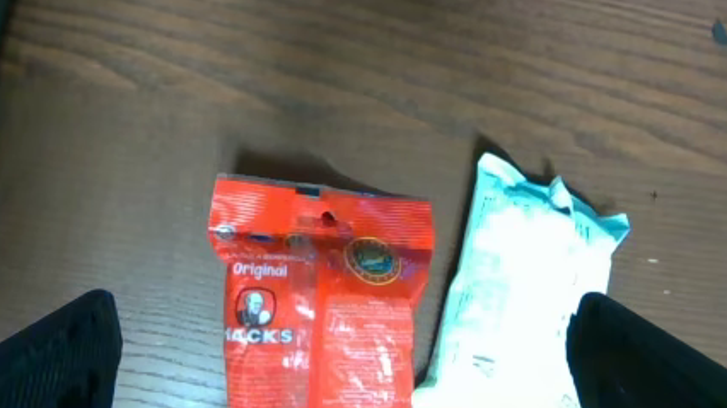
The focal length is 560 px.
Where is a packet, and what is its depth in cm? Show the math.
Position in the image: (323, 248)
Edge pixels: (225, 302), (412, 324)
Apparent span = sqrt((412 - 225)^2 + (324 - 302)^2) = 188 px
Physical span ≈ 8.6 cm
Depth = focal length * physical span / apparent span = 560 * 8.6 / 188 = 25.6 cm
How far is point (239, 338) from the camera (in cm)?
24.0
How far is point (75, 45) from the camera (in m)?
0.29
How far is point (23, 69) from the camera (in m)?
0.29
